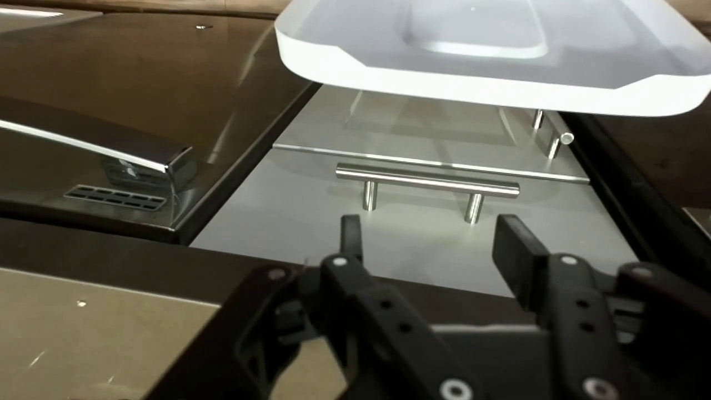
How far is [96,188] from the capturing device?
317 millimetres

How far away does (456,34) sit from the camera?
294 millimetres

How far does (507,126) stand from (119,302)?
40.3cm

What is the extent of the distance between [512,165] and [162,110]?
382 mm

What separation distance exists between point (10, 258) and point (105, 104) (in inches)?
11.69

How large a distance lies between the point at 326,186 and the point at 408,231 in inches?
3.38

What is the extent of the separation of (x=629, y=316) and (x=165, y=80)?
23.21 inches

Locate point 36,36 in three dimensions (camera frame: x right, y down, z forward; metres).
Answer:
(-0.596, -0.306, 0.758)

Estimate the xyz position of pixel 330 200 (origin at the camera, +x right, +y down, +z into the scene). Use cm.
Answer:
(-2.2, 0.0, 32.6)

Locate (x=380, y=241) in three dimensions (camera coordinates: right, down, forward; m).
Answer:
(0.016, 0.028, 0.287)

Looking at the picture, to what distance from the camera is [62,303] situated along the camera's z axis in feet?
0.758

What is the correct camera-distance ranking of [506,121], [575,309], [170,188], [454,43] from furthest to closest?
1. [506,121]
2. [170,188]
3. [454,43]
4. [575,309]

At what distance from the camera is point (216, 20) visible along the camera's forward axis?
930 millimetres

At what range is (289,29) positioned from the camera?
10.61 inches

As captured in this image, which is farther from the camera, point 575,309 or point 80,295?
point 80,295

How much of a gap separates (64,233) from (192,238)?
0.074 metres

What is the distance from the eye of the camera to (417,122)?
460mm

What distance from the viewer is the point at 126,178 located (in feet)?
1.032

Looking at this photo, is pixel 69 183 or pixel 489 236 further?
pixel 69 183

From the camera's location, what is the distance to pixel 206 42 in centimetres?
74.9

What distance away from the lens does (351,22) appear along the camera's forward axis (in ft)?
1.014

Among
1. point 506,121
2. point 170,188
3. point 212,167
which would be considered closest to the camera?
point 170,188

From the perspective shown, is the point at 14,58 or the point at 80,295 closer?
the point at 80,295
